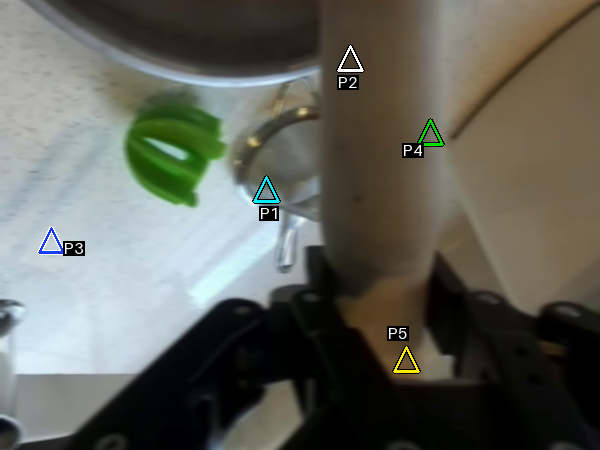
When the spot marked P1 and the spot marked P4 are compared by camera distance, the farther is the spot marked P1.
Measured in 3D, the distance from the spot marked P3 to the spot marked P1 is 6.6 inches.
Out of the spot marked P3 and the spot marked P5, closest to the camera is the spot marked P5.
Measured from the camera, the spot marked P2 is 5.2 inches away.
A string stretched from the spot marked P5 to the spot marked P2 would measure 3.8 inches.
